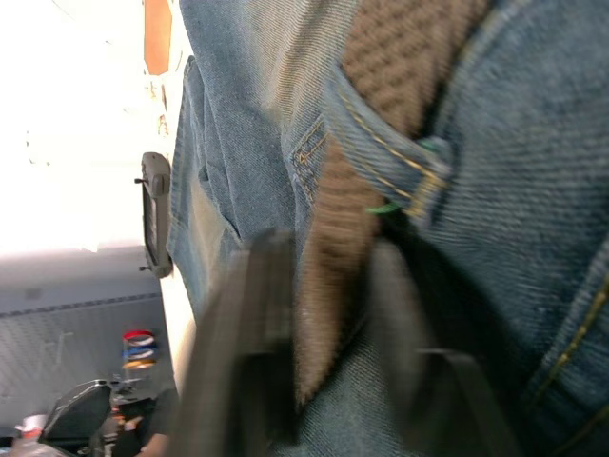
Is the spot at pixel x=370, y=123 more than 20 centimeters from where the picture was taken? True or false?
False
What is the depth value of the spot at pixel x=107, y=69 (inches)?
25.7 inches
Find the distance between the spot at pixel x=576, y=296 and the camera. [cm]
6.2 centimeters
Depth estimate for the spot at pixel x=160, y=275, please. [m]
0.626 meters
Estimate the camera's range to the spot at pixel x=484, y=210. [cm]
6.8 centimeters
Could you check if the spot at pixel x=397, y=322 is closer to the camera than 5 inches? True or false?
True
